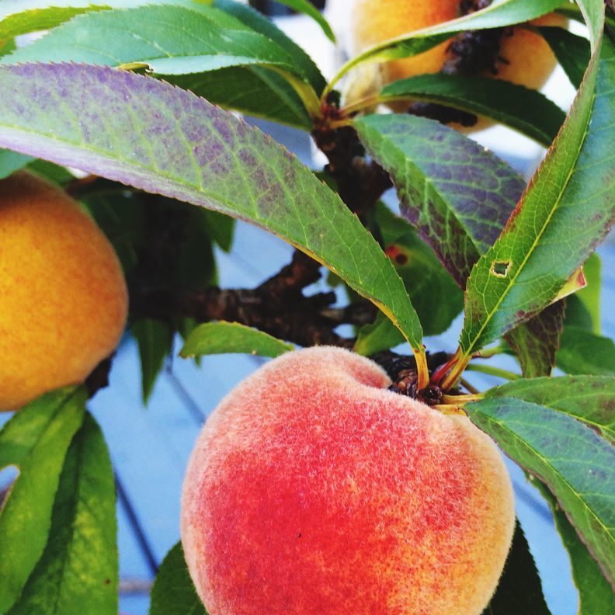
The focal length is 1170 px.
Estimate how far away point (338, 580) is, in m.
0.236
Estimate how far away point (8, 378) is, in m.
0.313
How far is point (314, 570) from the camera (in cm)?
23.6
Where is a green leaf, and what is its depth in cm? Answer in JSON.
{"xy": [572, 156], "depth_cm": 24.2}
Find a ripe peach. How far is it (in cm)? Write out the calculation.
Location: (342, 519)
Edge pixels: (205, 427), (479, 612)
Apparent span = sqrt((479 - 205)^2 + (612 - 427)^2) = 331 px
Real span: about 6.9 cm
Depth = focal length * real span / apparent span = 1170 * 6.9 / 331 = 24.4 cm
